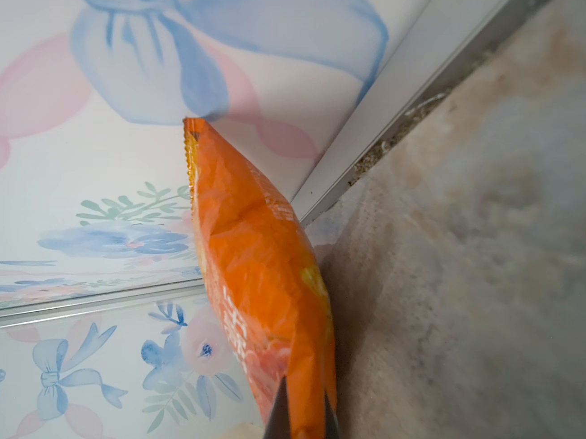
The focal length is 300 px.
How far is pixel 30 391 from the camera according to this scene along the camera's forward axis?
0.617 meters

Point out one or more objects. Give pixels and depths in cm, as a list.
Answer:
- orange packet (261, 268): 9.2 cm

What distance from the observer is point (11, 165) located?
0.537 feet

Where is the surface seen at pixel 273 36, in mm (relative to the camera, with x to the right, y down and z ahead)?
(-7, -59, 105)

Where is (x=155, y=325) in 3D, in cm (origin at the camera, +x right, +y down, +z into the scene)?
(-31.2, 22.5, 70.2)

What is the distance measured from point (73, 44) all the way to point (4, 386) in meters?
0.793

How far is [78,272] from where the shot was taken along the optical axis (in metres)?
0.454

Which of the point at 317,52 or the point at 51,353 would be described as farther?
the point at 51,353

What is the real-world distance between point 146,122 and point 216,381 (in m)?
0.685

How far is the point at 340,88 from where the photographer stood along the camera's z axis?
0.429 ft

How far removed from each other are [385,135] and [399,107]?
1.2cm

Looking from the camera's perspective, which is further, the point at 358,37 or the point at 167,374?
the point at 167,374

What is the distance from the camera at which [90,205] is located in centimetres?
22.6

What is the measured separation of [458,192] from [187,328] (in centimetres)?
74.7

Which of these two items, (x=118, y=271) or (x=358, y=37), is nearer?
(x=358, y=37)

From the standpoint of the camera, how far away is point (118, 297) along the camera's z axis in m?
0.683

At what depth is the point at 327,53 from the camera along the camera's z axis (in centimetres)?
11.3

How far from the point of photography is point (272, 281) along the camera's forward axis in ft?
0.293
